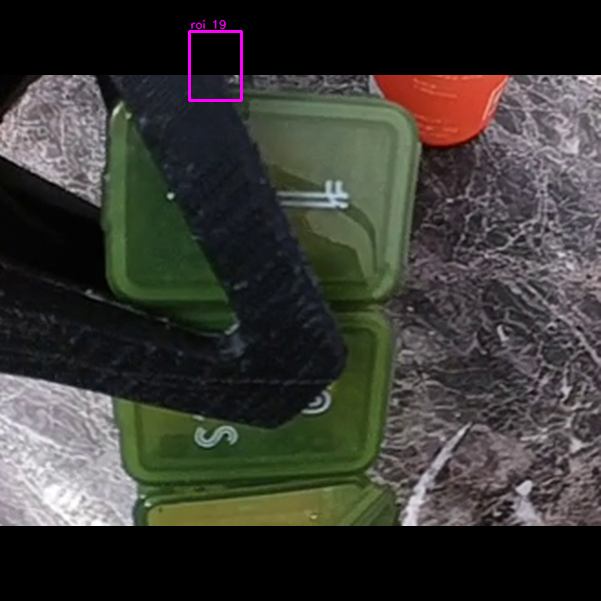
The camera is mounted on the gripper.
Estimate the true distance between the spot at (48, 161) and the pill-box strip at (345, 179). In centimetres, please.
20.5 centimeters
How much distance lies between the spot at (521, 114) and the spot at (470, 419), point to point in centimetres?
12.8 centimeters
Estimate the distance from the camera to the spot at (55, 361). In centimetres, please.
6.9 centimeters
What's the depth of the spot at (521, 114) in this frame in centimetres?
24.1 centimeters
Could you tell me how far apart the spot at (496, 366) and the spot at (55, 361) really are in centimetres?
17.7 centimeters
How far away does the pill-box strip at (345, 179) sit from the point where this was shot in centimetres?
7.9 centimeters
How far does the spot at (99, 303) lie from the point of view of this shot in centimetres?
7.4 centimeters
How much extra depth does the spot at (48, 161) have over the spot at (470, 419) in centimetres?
3.4 centimeters
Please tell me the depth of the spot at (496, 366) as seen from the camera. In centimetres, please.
21.5 centimeters
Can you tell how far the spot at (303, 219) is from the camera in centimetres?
7.9 centimeters
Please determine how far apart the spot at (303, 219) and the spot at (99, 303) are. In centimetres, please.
2.8 centimeters
